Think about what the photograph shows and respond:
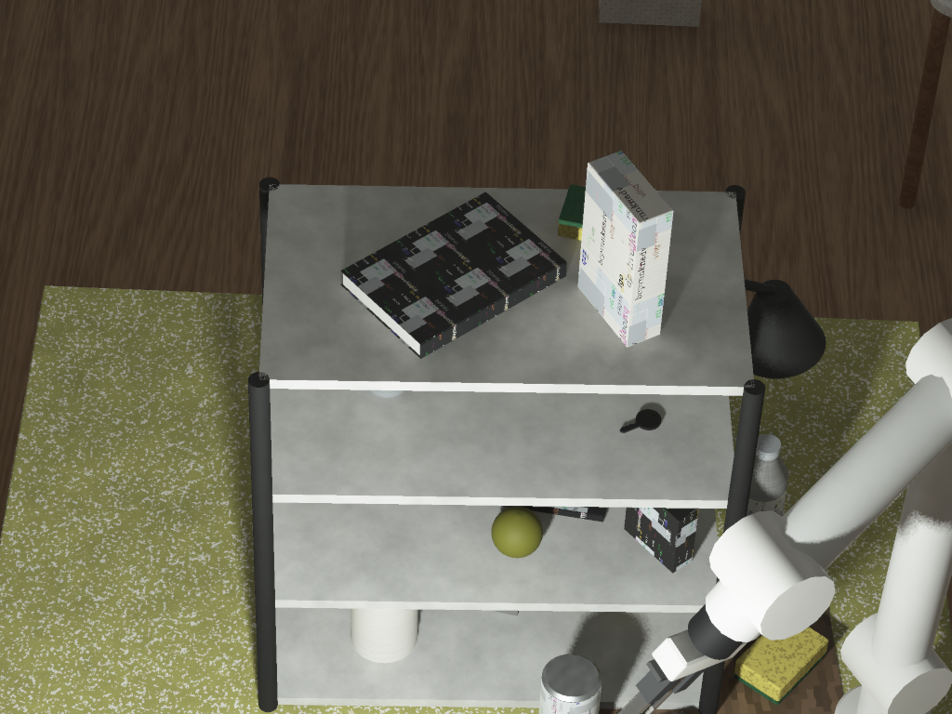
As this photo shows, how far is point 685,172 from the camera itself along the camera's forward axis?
5.234 meters

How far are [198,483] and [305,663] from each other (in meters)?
0.312

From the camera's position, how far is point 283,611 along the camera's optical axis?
138.71 inches

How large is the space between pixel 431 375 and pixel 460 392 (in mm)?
226

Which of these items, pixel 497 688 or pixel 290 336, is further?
pixel 497 688

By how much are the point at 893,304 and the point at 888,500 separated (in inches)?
82.58

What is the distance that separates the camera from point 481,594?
130.91 inches

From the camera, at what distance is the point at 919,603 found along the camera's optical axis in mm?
3217

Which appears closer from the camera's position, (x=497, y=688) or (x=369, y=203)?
(x=369, y=203)

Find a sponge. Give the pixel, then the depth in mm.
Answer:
(780, 663), 3473 mm

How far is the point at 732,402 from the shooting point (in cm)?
379.2

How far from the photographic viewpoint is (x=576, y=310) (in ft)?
10.287

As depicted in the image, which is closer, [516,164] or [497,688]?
[497,688]

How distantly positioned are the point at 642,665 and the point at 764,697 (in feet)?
0.469

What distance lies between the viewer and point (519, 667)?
347.9cm

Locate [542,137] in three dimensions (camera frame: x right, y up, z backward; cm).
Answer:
(11.5, 38.0, -528.4)

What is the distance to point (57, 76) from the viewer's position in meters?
5.351

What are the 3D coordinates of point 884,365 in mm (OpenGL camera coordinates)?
(514, -11, -3843)
